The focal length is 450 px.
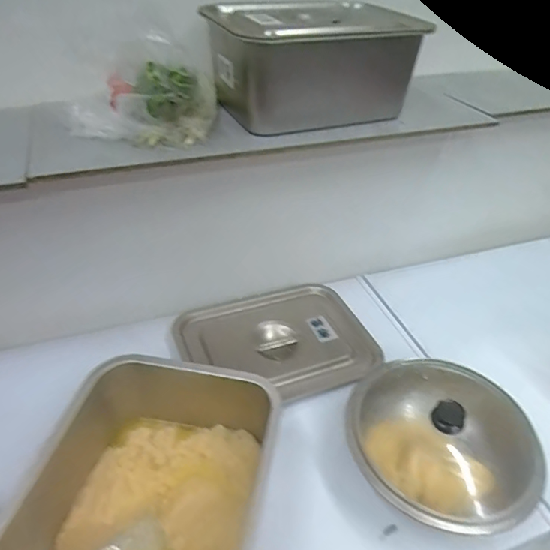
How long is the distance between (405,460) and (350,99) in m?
0.596

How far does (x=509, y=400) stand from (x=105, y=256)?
2.536 feet

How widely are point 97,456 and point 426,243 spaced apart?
2.819 feet

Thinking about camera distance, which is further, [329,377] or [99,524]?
[329,377]

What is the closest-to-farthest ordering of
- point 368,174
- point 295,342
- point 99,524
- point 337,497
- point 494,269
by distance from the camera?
1. point 99,524
2. point 337,497
3. point 295,342
4. point 368,174
5. point 494,269

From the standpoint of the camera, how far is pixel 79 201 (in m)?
0.716

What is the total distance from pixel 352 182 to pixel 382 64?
25.5 cm

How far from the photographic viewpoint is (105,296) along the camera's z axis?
3.374 ft

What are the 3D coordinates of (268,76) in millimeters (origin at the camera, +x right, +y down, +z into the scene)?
(-10, -304, 694)

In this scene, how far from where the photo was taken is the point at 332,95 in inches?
30.85

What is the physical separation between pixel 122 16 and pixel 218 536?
0.749 metres

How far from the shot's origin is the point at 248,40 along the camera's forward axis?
0.656 metres

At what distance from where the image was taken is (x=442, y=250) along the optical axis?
3.736 ft

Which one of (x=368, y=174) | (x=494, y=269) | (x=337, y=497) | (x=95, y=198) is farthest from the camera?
(x=494, y=269)

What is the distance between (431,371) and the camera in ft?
2.259

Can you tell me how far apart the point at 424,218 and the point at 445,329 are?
0.271 metres

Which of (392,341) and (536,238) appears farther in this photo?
(536,238)

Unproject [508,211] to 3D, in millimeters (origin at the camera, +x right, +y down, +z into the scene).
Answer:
(586, -160, 1133)

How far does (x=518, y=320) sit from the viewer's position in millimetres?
1036

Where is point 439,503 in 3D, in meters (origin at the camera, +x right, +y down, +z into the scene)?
(0.219, 0.304, 0.604)

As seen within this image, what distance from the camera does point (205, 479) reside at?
60.2 cm

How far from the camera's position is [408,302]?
101.2cm

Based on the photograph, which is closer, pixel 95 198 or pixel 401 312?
pixel 95 198
